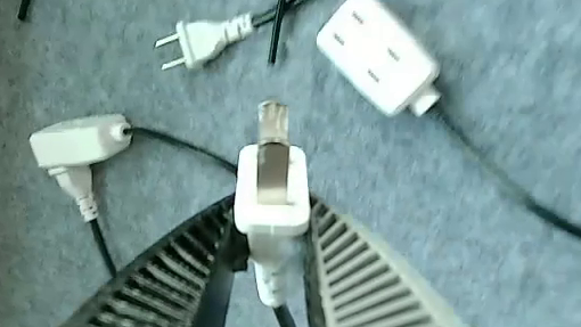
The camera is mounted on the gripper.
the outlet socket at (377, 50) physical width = 1.2 inches
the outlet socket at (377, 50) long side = 2.3 inches
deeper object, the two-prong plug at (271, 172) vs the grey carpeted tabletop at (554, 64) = the grey carpeted tabletop
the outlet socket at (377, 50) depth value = 8.5 inches
